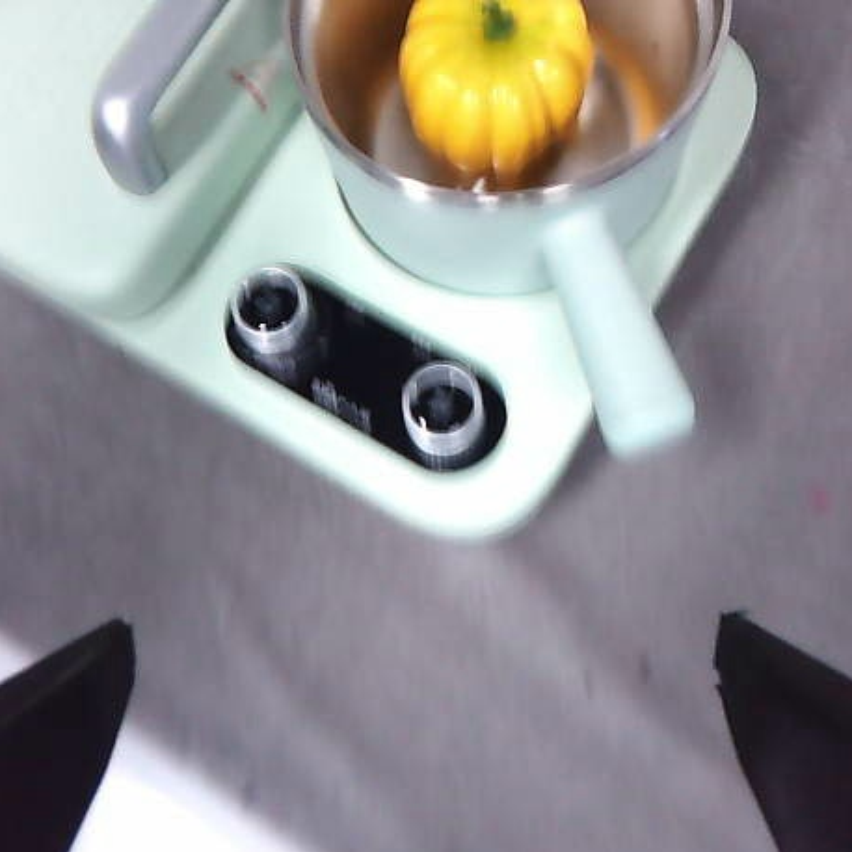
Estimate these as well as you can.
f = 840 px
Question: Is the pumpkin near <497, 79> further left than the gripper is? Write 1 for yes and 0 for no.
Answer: 0

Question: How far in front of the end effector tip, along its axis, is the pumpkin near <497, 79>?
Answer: 255mm

